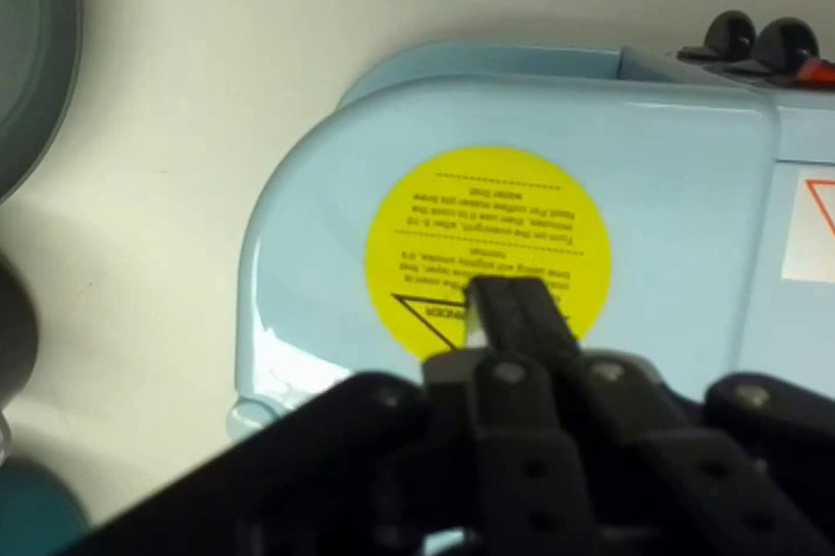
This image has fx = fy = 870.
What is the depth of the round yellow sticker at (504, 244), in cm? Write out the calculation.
Real size: about 6.4 cm
Edge pixels: (366, 265), (605, 229)
Apparent size = sqrt((605 - 366)^2 + (265 - 229)^2) = 242 px
Depth = focal length * real size / apparent size = 870 * 6.4 / 242 = 23.0 cm
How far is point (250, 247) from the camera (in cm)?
24.4
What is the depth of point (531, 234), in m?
0.231
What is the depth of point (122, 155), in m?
0.463
